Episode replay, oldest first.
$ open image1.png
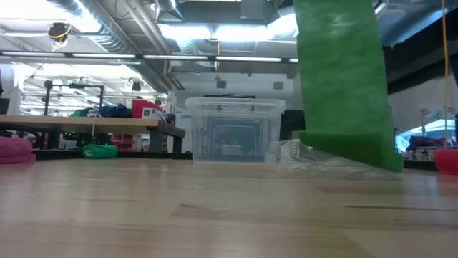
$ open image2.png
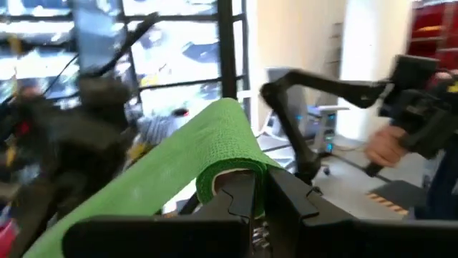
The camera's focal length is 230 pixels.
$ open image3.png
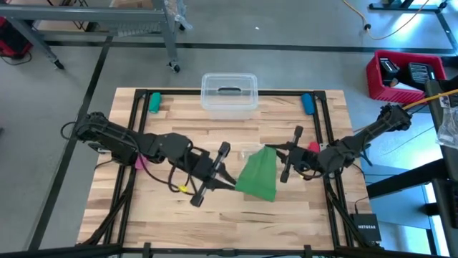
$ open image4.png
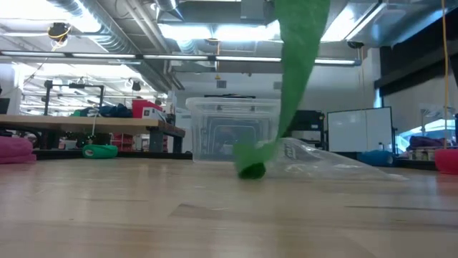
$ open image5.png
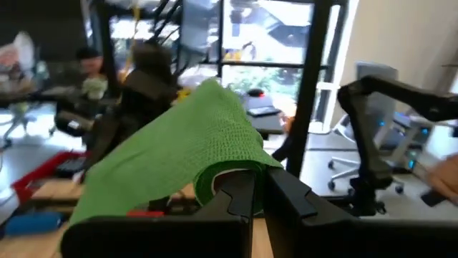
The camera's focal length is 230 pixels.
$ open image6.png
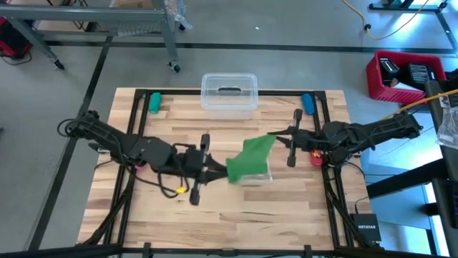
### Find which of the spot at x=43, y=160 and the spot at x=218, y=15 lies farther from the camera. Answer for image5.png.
spot at x=218, y=15

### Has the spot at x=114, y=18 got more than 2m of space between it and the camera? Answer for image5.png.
No

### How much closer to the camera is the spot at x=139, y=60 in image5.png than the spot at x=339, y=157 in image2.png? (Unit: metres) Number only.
2.30

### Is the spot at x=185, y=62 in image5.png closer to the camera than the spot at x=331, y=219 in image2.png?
No

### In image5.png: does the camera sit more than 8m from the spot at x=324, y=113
No

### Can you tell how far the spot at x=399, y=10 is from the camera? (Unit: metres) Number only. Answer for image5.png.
2.71

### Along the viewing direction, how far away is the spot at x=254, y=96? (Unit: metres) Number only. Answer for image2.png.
3.48

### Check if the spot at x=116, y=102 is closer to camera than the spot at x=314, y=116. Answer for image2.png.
Yes

